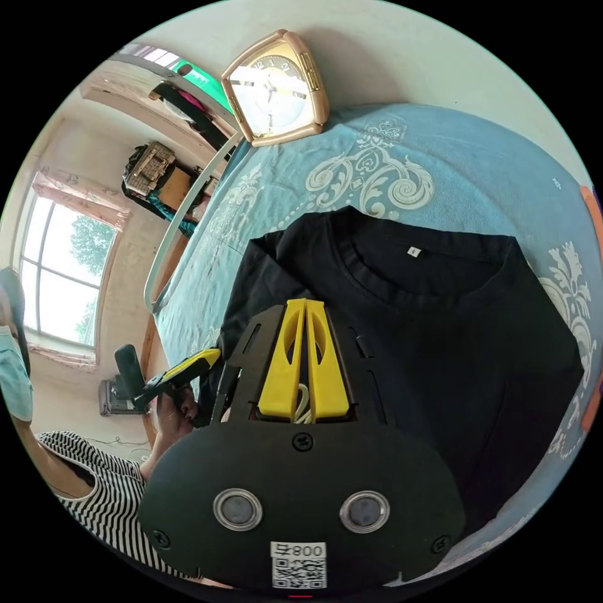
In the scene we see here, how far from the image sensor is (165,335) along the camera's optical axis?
0.628 m

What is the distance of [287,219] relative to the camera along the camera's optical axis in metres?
0.371

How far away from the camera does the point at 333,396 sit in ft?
0.209

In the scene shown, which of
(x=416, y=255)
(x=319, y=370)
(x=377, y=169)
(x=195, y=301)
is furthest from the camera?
(x=195, y=301)

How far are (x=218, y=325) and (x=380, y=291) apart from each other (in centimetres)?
38.4

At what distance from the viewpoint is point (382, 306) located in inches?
8.97

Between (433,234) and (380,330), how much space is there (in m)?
0.163

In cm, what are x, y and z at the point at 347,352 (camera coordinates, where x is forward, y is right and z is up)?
(8.0, 2.1, -2.2)

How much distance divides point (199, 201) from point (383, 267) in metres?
2.159

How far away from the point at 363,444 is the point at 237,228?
0.563m

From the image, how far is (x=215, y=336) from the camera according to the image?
41.1 centimetres

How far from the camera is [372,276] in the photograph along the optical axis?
0.794ft

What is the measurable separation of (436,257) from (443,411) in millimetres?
204

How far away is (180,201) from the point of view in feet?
5.122

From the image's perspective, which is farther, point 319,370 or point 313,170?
point 313,170

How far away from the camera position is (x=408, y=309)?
0.681ft

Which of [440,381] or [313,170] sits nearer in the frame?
[440,381]

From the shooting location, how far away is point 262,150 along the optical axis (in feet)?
1.803

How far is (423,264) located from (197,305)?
1.945 feet

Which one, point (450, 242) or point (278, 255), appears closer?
point (450, 242)

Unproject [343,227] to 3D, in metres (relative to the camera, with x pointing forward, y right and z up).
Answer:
(0.274, 0.067, 0.131)

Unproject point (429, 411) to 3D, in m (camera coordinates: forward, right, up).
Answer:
(0.165, 0.160, -0.134)

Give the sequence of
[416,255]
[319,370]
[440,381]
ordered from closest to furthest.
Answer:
[319,370] < [440,381] < [416,255]
